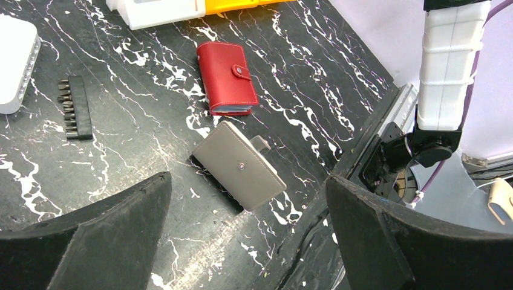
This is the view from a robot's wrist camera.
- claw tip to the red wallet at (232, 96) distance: 23 centimetres
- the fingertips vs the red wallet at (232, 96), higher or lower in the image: lower
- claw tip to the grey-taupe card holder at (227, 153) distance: 16 centimetres
